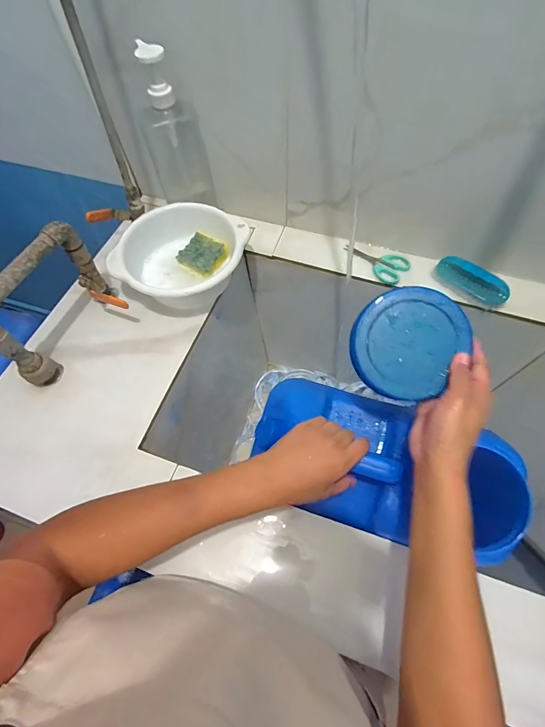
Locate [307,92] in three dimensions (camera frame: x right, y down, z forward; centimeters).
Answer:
(5.1, -38.7, 50.6)

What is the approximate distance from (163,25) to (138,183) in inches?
11.71

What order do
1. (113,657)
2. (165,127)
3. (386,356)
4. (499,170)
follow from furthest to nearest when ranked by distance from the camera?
(165,127) → (499,170) → (386,356) → (113,657)

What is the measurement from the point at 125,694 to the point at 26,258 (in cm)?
48.2

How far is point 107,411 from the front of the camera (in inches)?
21.23

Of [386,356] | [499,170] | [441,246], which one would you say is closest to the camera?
[386,356]

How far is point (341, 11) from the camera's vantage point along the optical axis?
427 mm

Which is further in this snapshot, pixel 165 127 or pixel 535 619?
pixel 165 127

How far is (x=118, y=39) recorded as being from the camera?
1.689 feet

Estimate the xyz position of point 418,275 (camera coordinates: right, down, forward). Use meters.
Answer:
(0.265, -0.160, 0.642)

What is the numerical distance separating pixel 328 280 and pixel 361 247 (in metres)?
0.10

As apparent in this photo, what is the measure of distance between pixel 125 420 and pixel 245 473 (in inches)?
10.20

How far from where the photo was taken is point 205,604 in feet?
1.06

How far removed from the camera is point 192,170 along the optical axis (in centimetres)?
63.3

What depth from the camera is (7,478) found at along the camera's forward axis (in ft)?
1.63

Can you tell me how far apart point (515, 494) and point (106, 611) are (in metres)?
0.41

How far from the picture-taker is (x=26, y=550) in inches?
11.26

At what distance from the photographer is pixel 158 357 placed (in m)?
0.58

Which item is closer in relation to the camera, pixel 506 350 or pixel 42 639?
pixel 42 639

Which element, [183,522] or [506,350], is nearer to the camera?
[183,522]

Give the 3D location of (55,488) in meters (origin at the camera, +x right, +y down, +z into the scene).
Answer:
(-0.299, 0.172, 0.487)

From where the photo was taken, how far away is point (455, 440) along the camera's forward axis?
323 millimetres

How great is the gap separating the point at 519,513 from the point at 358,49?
589 millimetres
